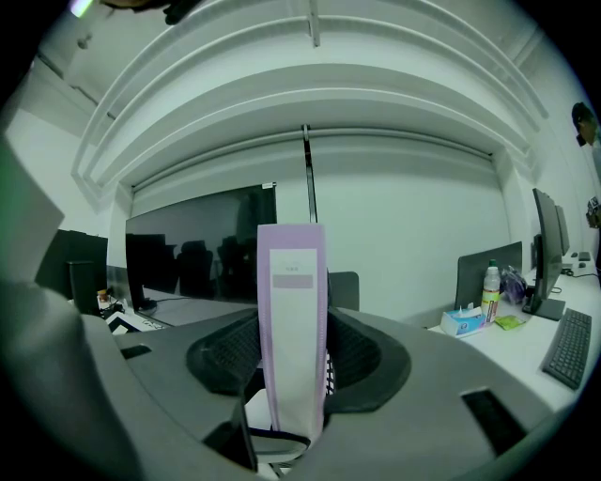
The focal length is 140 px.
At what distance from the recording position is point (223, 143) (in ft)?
2.486

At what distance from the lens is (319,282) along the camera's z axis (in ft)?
0.283

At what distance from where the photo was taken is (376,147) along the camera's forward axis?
686mm

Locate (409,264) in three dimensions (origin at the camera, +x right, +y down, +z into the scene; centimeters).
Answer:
(56.3, 13.6, 60.7)

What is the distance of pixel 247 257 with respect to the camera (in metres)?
0.269

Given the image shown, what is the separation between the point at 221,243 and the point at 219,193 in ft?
0.373

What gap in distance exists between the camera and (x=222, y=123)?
610 mm

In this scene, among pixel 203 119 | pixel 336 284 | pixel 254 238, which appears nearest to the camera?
pixel 254 238

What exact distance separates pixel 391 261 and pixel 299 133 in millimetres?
857

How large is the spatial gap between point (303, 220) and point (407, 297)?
66.7 centimetres

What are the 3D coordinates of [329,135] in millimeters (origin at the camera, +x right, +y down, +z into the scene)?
(179, -604, 725)

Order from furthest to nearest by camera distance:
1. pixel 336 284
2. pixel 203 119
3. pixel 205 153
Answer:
pixel 205 153
pixel 203 119
pixel 336 284

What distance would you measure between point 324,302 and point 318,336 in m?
0.023

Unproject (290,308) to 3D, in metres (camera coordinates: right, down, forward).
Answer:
(-0.005, 0.045, 0.084)

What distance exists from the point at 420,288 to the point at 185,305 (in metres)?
0.973

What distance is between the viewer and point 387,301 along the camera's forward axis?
1.987 feet

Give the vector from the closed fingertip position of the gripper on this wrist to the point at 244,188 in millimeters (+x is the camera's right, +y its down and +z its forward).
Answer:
(-107, -157, 173)

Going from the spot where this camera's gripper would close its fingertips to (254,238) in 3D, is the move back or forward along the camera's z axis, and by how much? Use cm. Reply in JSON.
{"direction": "forward", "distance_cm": 16.4}

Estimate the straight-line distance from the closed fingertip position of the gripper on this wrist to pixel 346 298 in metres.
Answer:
0.327

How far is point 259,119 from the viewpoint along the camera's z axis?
2.084ft

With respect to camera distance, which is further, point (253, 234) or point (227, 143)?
point (227, 143)

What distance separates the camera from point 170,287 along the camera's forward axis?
0.288 metres

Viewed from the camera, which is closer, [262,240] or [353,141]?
[262,240]

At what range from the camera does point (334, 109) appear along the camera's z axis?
0.589m

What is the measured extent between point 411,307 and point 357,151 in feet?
2.942

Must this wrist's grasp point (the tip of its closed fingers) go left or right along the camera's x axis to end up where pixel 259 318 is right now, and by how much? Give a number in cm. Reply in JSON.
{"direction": "left", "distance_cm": 1.9}

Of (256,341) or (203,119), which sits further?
(203,119)
